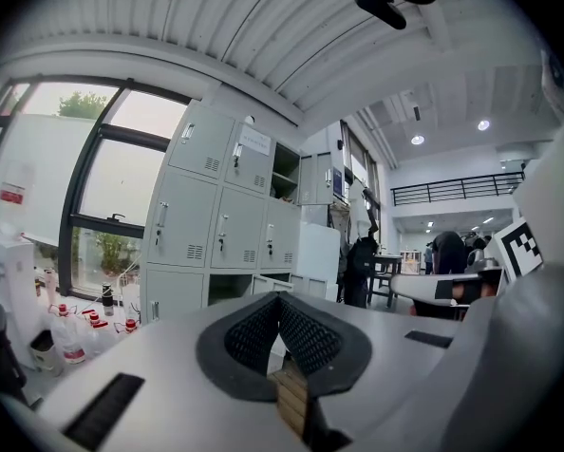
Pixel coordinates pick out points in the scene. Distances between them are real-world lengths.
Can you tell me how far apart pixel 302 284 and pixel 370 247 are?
1090 mm

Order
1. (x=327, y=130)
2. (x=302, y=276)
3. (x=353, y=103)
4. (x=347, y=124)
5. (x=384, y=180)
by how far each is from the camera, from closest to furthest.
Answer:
(x=302, y=276)
(x=353, y=103)
(x=327, y=130)
(x=347, y=124)
(x=384, y=180)

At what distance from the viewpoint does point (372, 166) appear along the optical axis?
16.842 ft

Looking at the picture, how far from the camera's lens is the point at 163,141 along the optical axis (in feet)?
3.186

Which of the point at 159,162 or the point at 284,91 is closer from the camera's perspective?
the point at 159,162

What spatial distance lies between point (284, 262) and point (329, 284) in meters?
0.549

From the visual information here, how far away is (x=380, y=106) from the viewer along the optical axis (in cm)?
307.5

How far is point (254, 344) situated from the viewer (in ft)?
0.244

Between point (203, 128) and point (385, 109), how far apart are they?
5.327 m

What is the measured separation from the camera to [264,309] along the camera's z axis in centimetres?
8.9

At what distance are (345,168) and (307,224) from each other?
2840 millimetres

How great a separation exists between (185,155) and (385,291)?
3078 mm

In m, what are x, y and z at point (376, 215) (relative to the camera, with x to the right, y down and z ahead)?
(3.531, -0.391, 4.832)

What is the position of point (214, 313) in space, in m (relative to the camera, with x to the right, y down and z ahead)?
(-0.040, 0.053, 0.074)

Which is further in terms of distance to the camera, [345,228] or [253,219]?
[345,228]

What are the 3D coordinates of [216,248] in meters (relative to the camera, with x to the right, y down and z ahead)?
(-0.325, 0.114, 0.675)

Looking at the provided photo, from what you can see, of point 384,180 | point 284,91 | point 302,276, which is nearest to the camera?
point 302,276

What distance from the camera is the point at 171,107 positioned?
39.91 inches

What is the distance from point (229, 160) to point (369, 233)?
5.345ft

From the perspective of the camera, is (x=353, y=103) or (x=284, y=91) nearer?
(x=353, y=103)

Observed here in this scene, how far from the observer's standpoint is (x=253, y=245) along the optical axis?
2.635ft

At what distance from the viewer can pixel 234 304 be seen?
0.088 m

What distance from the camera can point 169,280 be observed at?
52.2 centimetres
